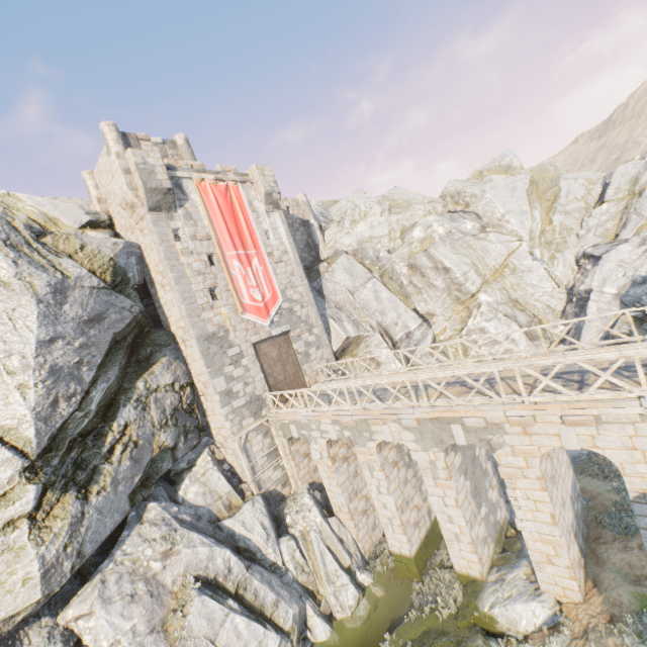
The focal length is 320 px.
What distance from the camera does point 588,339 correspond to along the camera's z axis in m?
20.0

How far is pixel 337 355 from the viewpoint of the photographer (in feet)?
78.0

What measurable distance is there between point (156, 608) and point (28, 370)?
31.0ft

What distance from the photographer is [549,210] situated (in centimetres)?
2631

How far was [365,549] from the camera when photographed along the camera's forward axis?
16.3 metres

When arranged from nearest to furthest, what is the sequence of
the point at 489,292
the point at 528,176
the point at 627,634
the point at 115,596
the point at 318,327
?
the point at 627,634
the point at 115,596
the point at 318,327
the point at 489,292
the point at 528,176

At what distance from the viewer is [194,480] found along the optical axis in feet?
51.2

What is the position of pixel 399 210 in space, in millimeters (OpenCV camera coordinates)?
(7299, -10780, 30938)

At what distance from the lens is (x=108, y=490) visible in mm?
12180

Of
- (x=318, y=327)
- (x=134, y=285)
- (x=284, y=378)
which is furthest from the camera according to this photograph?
(x=318, y=327)

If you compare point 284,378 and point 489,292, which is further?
point 489,292

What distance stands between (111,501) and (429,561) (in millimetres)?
13747

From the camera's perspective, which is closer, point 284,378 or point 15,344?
point 15,344

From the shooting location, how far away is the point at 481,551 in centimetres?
1234

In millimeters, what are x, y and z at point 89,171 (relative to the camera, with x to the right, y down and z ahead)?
(-17317, -11258, 23938)

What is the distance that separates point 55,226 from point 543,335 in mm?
30491

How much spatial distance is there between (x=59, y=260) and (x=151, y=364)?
591cm

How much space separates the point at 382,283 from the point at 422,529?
17.5 meters

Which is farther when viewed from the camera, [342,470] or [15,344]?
[342,470]

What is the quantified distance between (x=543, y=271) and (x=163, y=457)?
27.3 m

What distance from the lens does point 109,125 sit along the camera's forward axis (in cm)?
2006

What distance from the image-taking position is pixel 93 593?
10977 mm

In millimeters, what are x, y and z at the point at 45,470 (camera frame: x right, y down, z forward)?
(-9362, 4962, 10914)
